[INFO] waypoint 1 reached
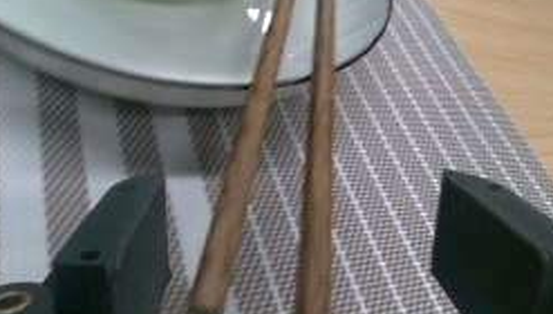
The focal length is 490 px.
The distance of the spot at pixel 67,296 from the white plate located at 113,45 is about 4.5 in.
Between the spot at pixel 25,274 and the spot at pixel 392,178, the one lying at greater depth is the spot at pixel 392,178.
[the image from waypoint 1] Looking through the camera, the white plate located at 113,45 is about 6.3 in away.
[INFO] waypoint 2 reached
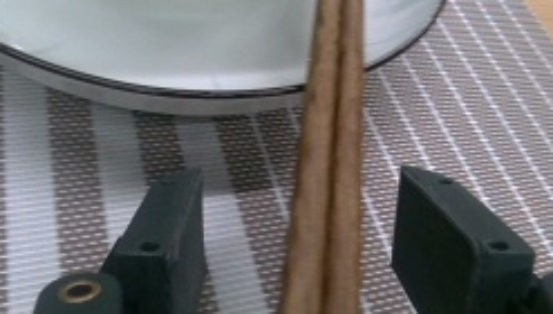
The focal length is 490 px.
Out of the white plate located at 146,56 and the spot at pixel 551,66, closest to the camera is the white plate located at 146,56.
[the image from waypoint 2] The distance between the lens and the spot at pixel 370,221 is 5.4 in.
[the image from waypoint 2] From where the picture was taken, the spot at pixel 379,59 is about 5.0 in away.
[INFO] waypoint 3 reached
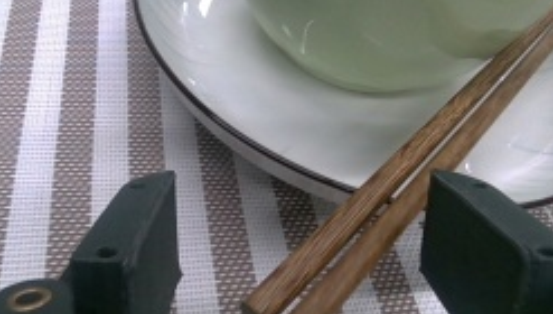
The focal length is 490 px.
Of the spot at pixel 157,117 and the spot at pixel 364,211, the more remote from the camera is the spot at pixel 157,117.
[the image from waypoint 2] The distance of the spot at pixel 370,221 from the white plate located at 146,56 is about 3.1 in.
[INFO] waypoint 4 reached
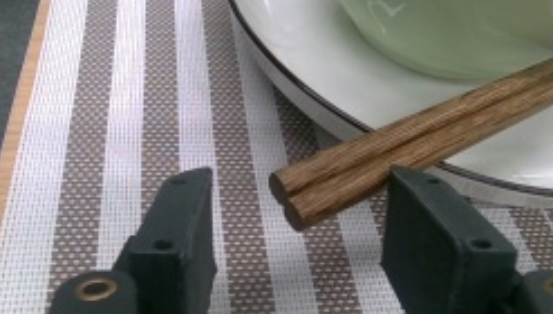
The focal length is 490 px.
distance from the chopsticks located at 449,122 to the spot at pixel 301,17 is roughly 3.8 in
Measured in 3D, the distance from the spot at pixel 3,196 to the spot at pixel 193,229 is 3.4 in.
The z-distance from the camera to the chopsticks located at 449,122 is 4.4 in.
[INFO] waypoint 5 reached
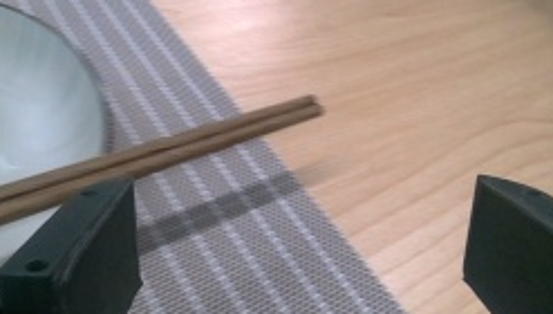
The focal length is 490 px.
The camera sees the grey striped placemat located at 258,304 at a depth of 6.6 in.
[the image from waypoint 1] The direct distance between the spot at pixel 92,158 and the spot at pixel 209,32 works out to 2.7 in.
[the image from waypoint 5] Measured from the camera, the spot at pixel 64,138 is 7.2 in away.
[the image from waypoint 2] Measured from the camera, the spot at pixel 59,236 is 4.4 in away.
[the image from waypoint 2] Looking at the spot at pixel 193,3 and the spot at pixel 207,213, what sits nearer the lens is the spot at pixel 207,213.
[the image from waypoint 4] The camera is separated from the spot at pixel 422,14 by 5.7 in.
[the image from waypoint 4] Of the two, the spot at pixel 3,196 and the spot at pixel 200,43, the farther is the spot at pixel 200,43.
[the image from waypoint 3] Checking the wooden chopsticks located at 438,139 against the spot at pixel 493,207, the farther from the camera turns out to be the wooden chopsticks located at 438,139.
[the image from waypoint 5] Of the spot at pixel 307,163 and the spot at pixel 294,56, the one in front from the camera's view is the spot at pixel 307,163.
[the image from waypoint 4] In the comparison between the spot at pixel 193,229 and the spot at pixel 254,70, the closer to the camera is the spot at pixel 193,229.
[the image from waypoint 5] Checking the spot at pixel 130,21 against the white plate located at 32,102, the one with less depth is the white plate located at 32,102.
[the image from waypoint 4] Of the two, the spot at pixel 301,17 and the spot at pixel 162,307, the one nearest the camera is the spot at pixel 162,307.
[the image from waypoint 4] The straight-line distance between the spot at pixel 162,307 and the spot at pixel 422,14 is 4.5 in.
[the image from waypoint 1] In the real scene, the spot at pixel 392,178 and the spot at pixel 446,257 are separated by 3.2 in, point to point.
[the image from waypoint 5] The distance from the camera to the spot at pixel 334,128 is 9.1 in.
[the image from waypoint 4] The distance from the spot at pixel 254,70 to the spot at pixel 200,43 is 1.0 in.
